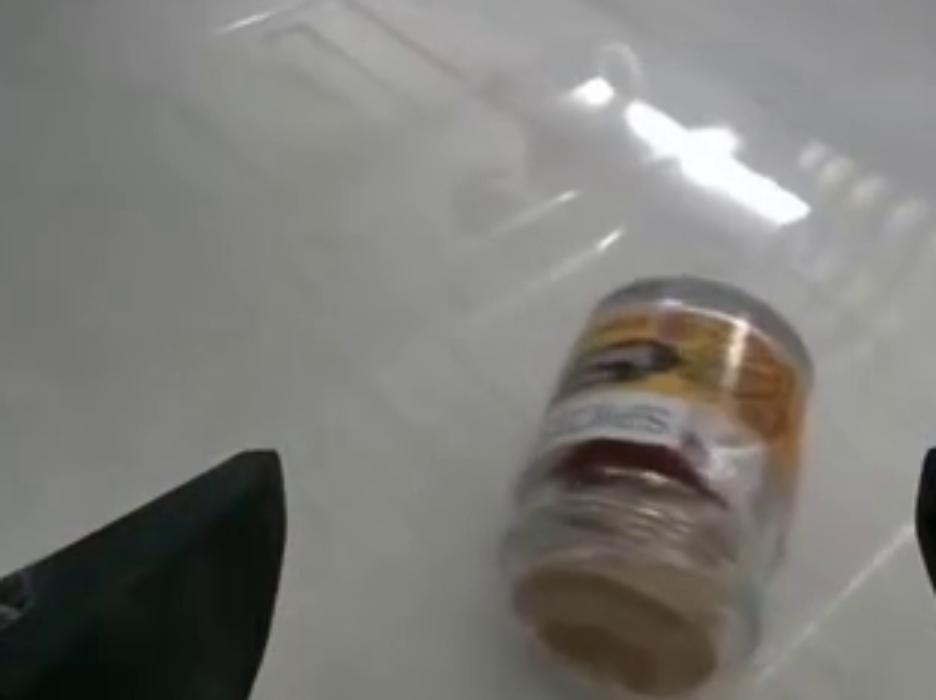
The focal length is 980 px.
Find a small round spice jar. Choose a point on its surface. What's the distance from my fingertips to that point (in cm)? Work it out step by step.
Where the fingertips would meet: pixel (627, 504), depth ≈ 10.9 cm
Small round spice jar: pixel (662, 477), depth ≈ 12.8 cm
Forward = object depth − fingertip depth = 12.8 − 10.9 = 1.9 cm
Right of the fingertips ≈ 0.6 cm
Down from the fingertips ≈ 0.0 cm
Straight-line distance = √(forward² + right² + down²) = √(1.9² + 0.6² + 0.0²) = 2.0 cm
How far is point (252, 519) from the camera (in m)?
0.095
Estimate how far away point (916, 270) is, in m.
0.232
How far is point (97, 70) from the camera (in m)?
0.254
